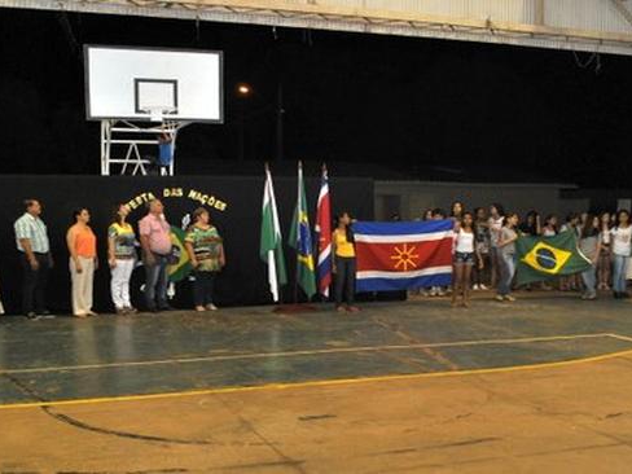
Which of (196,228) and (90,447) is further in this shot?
(196,228)

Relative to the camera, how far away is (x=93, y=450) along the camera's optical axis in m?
5.87

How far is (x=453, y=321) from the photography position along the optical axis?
1195cm

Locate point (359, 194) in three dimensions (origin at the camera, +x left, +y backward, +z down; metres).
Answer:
(-0.79, -14.42, -0.76)

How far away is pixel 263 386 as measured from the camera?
7.85 metres

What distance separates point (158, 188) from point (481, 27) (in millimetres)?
8818

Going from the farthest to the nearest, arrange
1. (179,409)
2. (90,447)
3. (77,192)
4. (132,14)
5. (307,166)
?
(307,166) → (132,14) → (77,192) → (179,409) → (90,447)

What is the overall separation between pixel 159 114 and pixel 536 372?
8767 mm

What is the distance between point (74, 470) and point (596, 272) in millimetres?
13476

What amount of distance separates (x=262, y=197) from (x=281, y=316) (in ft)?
7.63

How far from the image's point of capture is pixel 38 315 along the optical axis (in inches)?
483

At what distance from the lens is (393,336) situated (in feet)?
35.2

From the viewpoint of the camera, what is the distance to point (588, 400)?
7274 millimetres

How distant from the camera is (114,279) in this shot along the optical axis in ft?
41.0

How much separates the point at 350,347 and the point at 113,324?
12.3 ft

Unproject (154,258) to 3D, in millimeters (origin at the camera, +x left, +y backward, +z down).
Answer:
(2513, -12588, 334)

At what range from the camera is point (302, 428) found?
253 inches

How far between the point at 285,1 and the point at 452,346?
30.5ft

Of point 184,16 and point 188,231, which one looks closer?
point 188,231

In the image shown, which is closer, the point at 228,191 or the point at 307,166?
the point at 228,191

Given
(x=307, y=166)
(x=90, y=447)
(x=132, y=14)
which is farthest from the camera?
(x=307, y=166)

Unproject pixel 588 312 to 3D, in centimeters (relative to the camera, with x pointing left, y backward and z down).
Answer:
(-454, -1309, 126)

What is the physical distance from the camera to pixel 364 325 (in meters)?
11.6
